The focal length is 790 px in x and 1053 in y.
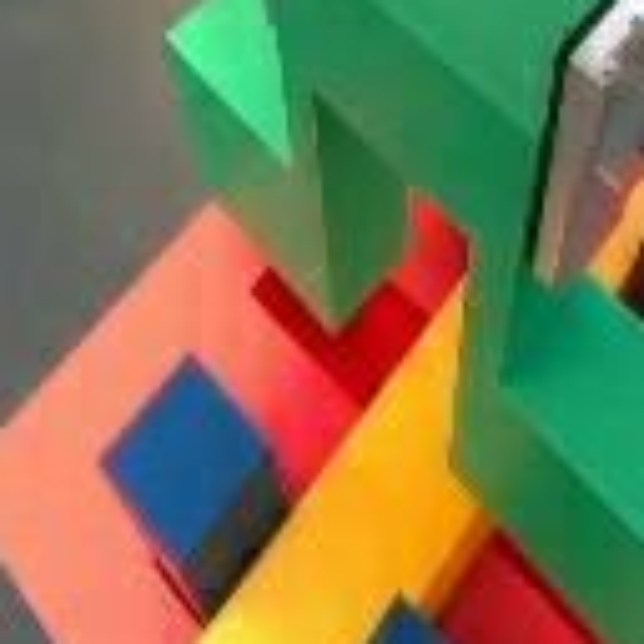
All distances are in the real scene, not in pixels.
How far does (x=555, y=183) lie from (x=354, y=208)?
8.2 centimetres

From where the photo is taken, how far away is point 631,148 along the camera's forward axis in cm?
10.7

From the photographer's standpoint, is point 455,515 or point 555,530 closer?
point 555,530

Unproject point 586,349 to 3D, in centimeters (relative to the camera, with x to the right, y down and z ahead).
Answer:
(5.6, 0.4, 16.1)

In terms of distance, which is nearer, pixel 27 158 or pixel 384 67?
pixel 384 67

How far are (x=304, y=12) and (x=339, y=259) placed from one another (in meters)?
0.06

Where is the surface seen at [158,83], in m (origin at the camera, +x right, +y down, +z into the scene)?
(-0.080, -0.089, 0.390)

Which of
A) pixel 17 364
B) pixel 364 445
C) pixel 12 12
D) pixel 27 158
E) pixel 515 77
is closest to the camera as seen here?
pixel 515 77

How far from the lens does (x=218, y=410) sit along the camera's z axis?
0.637 ft

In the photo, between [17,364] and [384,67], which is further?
[17,364]

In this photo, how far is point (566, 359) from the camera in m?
0.16

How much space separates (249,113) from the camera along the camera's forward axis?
19.4cm

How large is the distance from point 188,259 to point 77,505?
0.07 metres

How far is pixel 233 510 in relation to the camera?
0.19 m

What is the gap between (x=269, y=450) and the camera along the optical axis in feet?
0.62

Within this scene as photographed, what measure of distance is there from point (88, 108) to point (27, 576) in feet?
0.66

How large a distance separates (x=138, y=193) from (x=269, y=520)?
189mm

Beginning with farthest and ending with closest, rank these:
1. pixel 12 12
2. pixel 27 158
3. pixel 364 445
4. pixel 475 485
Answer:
pixel 12 12 > pixel 27 158 > pixel 364 445 > pixel 475 485

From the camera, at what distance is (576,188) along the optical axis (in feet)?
0.37

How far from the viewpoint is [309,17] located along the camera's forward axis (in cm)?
14.7

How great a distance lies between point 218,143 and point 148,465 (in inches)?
2.65

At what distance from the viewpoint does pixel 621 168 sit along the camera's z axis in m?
0.11

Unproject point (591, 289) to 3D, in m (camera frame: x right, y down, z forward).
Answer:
(0.059, -0.005, 0.167)
